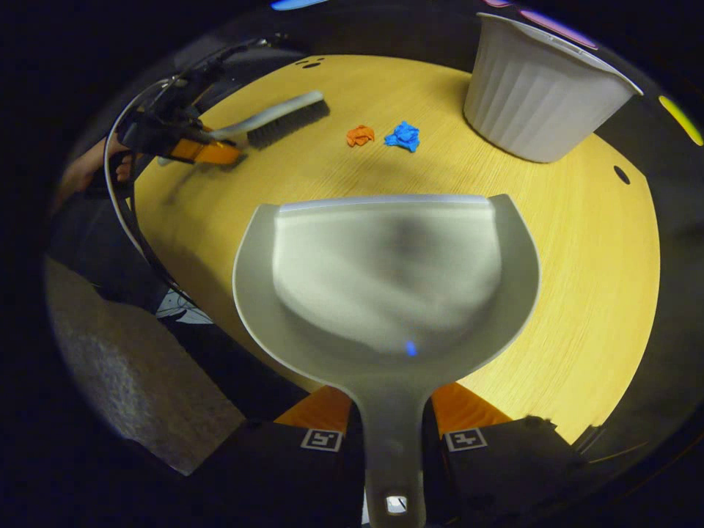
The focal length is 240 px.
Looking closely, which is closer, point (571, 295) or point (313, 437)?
point (313, 437)

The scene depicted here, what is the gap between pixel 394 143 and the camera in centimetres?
26.7

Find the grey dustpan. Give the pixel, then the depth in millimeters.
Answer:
[387,275], 176 millimeters

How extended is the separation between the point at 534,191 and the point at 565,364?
0.824 feet

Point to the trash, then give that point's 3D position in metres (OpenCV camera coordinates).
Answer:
(405, 137), at (0.060, -0.182, 0.251)

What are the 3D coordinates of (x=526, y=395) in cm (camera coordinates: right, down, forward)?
(17.8, 16.2, 16.0)

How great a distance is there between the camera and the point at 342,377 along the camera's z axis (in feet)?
0.408

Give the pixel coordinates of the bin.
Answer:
[545,89]

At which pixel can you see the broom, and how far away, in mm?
[272,123], 273 mm

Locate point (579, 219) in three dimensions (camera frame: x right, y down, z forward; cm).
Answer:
(30.0, -7.3, 19.8)

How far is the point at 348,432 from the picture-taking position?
0.248ft

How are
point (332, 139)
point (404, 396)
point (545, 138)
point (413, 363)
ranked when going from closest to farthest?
point (404, 396) < point (413, 363) < point (545, 138) < point (332, 139)

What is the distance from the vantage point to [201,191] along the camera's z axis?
310mm

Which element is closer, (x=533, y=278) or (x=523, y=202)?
(x=533, y=278)

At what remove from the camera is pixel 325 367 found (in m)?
0.138

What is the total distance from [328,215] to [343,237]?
0.087 feet

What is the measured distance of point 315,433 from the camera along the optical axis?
69 mm

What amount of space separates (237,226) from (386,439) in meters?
0.289

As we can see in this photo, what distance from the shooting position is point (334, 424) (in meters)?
0.082

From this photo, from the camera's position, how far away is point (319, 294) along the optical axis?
0.594 ft

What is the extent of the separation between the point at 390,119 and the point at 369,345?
0.346 meters
